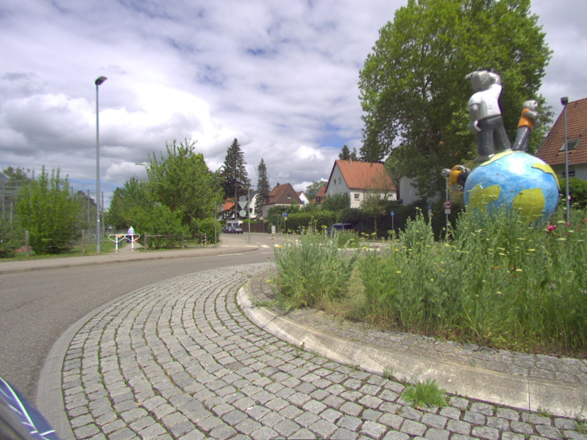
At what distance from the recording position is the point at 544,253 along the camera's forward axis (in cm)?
413

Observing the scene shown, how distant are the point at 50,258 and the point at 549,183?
18.0 metres

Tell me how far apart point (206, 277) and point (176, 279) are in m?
0.81

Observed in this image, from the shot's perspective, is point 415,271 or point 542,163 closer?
point 415,271

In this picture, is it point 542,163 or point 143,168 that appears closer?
point 542,163

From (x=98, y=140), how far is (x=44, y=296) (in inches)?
467

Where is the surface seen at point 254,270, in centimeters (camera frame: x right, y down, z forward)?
(-123, 158, 1194)

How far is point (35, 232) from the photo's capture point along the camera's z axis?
16264 millimetres

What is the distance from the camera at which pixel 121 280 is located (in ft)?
34.4

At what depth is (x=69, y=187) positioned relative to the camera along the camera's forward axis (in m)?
17.3

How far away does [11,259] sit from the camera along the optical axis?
15412 mm

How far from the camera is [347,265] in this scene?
5405 mm

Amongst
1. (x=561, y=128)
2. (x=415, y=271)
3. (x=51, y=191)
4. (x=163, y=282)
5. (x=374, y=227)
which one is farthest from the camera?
(x=374, y=227)

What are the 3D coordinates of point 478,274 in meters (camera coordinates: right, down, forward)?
(2.28, 0.66, 4.41)

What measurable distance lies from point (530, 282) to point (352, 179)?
55671 mm

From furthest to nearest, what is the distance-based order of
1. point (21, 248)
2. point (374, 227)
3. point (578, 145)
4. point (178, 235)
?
point (374, 227)
point (578, 145)
point (178, 235)
point (21, 248)

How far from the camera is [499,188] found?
23.4 feet

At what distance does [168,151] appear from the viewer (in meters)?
23.8

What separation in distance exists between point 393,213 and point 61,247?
26199mm

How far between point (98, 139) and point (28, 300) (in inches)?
485

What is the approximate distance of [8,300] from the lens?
785 cm

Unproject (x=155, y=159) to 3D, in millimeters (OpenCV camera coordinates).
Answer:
(-8841, -3772, 23828)

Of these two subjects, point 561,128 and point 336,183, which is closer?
point 561,128
